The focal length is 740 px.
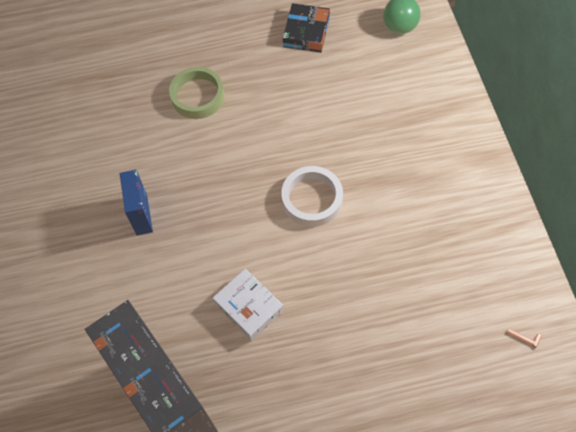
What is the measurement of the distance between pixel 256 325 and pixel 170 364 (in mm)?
222

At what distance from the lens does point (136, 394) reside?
0.87 meters

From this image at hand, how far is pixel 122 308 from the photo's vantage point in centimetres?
91.3

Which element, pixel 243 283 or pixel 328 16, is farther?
pixel 328 16

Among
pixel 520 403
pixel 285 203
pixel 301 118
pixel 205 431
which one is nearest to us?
pixel 205 431

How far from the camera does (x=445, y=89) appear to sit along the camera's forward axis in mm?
1290

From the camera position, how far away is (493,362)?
3.529 feet

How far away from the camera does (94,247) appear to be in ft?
3.85

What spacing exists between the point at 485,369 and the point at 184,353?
1.440ft

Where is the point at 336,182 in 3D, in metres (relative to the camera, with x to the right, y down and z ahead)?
(0.077, -0.054, 1.187)

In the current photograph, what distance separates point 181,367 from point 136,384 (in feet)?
0.71

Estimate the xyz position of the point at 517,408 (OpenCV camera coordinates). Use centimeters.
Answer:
(32.5, 27.1, 104.6)

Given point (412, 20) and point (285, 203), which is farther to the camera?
point (412, 20)

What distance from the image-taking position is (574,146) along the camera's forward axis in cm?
145.3

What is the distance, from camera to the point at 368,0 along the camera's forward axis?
1384mm

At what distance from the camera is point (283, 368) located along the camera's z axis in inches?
42.53

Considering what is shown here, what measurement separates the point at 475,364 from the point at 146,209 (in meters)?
0.55
